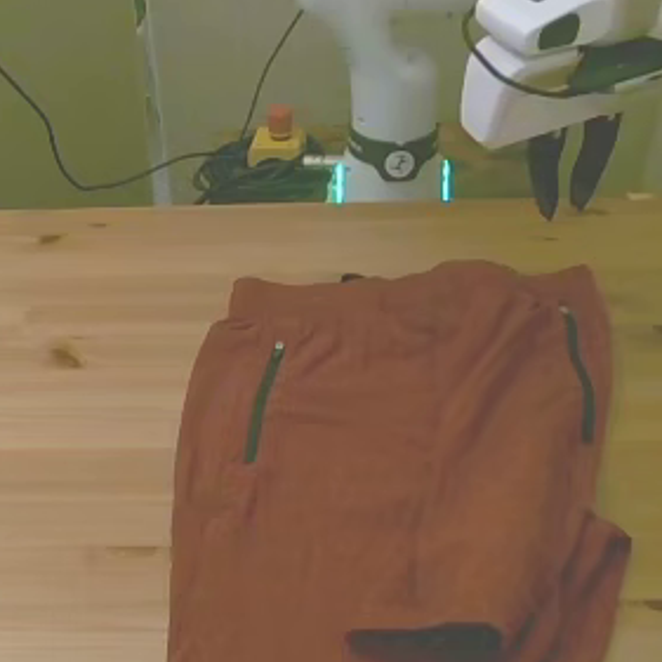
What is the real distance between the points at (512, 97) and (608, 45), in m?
0.076
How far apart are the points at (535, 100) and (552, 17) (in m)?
0.071
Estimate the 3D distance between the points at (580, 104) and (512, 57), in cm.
8.8
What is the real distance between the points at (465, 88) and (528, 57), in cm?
5.7
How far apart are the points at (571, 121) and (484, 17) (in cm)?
11.9
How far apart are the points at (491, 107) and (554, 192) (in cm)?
13.2
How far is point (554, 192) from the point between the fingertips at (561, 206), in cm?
3.7
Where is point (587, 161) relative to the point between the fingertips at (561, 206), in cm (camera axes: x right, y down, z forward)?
0.9, -3.4, -3.6
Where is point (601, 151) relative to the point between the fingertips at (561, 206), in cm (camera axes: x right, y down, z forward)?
2.0, -4.1, -3.8
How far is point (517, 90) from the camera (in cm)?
66.6
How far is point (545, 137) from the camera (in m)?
0.726
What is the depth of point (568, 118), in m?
0.704
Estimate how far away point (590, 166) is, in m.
0.756
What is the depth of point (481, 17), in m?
0.659
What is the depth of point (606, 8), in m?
0.625
